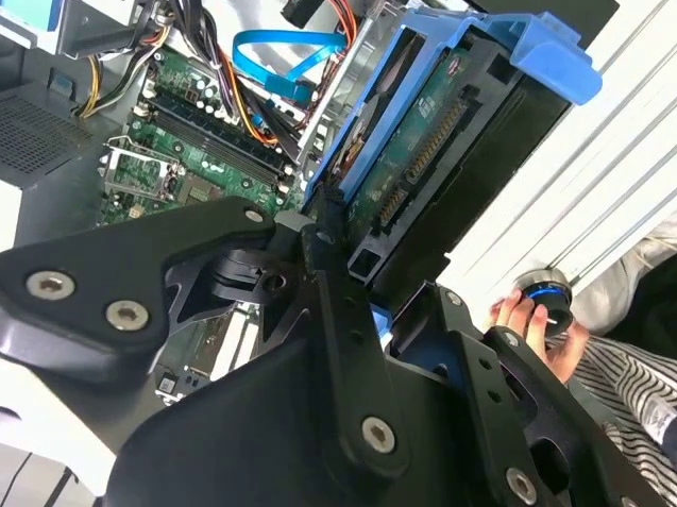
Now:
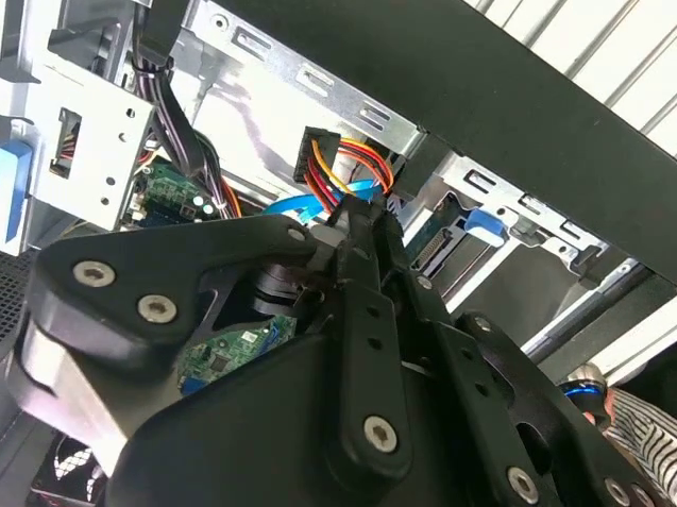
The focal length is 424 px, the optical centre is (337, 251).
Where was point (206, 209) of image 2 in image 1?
[207, 93]
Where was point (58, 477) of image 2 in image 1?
hidden
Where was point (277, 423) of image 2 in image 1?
on the gripper
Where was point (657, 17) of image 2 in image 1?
out of view
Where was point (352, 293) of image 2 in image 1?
on the gripper
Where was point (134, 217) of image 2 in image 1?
[146, 96]
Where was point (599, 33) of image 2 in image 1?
out of view
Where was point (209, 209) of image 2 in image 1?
[210, 93]
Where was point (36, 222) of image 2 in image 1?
[70, 30]
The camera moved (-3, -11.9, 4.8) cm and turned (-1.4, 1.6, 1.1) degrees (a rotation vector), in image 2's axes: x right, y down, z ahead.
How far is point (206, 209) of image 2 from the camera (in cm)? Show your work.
In image 1: (207, 93)
Lens distortion: small
Corrected for the turn = (207, 93) rotated by (1.4, -1.6, -1.1) degrees = (189, 82)
Parallax in y = 82 − 209 = -127 px
Pixels from centre = 82 − 251 = -169 px
Depth = (focal length × move down − pixels from centre × move ahead) / parallax = (424 × (-11.9) − (-169) × 4.8) / (-127) = (-5045.6 − (-811.2)) / (-127) = -4234.4 / (-127) = 33.3 cm
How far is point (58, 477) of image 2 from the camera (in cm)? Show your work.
In image 1: hidden, so can't triangulate
Depth ≈ 32.4 cm
